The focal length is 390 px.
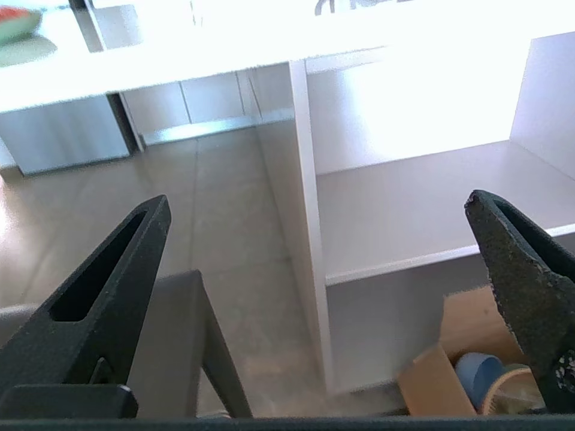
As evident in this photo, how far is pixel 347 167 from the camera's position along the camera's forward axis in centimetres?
88.9

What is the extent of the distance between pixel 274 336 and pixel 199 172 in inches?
42.87

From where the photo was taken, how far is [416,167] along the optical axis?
2.814 ft

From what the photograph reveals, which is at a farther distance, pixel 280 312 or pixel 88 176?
pixel 88 176

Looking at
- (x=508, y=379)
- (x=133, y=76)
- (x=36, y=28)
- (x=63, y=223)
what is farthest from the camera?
(x=63, y=223)

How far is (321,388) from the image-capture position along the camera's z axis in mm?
950

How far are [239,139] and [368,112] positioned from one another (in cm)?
144.9

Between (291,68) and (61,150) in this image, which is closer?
(291,68)

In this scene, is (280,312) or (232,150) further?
(232,150)

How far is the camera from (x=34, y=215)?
1.810 meters

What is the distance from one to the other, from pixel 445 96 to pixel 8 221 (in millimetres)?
1944

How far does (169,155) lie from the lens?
2130mm

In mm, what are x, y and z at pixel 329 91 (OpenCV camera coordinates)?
(87, -254, 789)

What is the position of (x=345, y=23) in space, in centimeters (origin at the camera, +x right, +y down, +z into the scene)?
(6.2, -20.3, 40.4)

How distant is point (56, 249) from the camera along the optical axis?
156.8cm

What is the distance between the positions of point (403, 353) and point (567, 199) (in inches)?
18.06

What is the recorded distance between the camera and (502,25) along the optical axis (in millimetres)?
439

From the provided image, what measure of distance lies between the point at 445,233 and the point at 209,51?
49.4 cm

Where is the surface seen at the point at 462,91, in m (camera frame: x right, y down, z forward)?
(0.379, -0.269, 0.826)

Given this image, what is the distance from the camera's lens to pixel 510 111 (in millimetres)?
868

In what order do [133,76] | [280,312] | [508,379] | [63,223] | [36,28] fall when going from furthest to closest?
[63,223] → [280,312] → [508,379] → [36,28] → [133,76]

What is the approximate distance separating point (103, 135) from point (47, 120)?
0.282 metres

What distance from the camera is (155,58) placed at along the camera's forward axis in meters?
0.400
